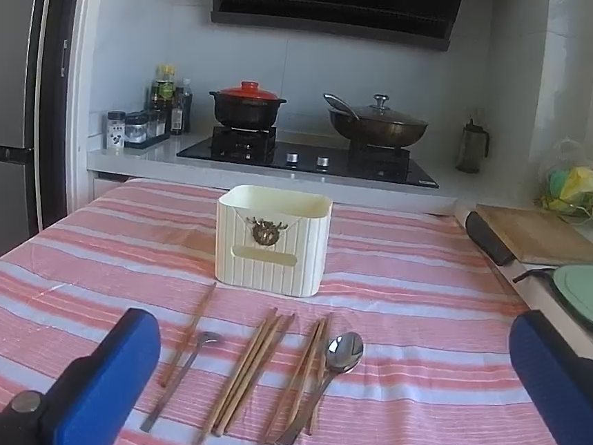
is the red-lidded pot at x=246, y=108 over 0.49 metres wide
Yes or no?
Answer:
No
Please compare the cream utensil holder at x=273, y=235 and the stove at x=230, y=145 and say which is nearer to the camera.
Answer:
cream utensil holder
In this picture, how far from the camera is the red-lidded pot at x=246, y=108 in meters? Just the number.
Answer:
1.27
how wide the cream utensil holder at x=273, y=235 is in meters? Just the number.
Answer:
0.16
